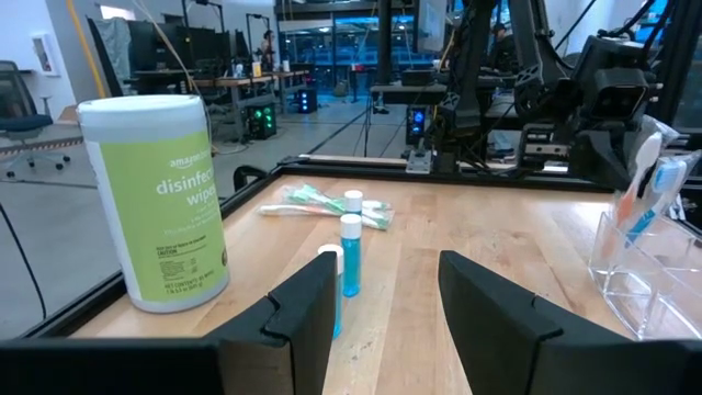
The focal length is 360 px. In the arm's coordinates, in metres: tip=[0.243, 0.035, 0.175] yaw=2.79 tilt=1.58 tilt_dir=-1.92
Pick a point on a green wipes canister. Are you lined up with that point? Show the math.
Green wipes canister: at (145, 131)
Where the gripper would land if lowered straight down: below the picture
Error right in the picture ≈ -0.196 m
Error up in the picture ≈ 0.217 m
Picture right, in the arm's axes = (cos(yaw), sin(yaw)) = (cos(2.79), sin(2.79)) = (-0.939, 0.344)
Picture up, in the arm's axes = (-sin(yaw), cos(yaw)) = (-0.344, -0.939)
Move = error right × picture right + error up × picture up = -0.196 × (-0.939, 0.344) + 0.217 × (-0.344, -0.939) = (0.109, -0.271) m
Goal = tip + move = (0.243, 0.035) + (0.109, -0.271) = (0.352, -0.236) m
Length of the move = √(0.109² + (-0.271)²) = 0.292 m
Lined up (within 0.02 m)? 0.292 ≥ 0.02, so no
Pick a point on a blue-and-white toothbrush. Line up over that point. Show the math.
Blue-and-white toothbrush: at (669, 179)
Where the gripper would land if lowered straight down: below the picture
Error right in the picture ≈ 0.279 m
Error up in the picture ≈ 0.216 m
Picture right, in the arm's axes = (cos(yaw), sin(yaw)) = (cos(2.79), sin(2.79)) = (-0.939, 0.344)
Picture up, in the arm's axes = (-sin(yaw), cos(yaw)) = (-0.344, -0.939)
Move = error right × picture right + error up × picture up = 0.279 × (-0.939, 0.344) + 0.216 × (-0.344, -0.939) = (-0.336, -0.107) m
Goal = tip + move = (0.243, 0.035) + (-0.336, -0.107) = (-0.093, -0.072) m
Length of the move = √((-0.336)² + (-0.107)²) = 0.353 m
Lined up before the move (within 0.02 m)? 0.353 ≥ 0.02, so no
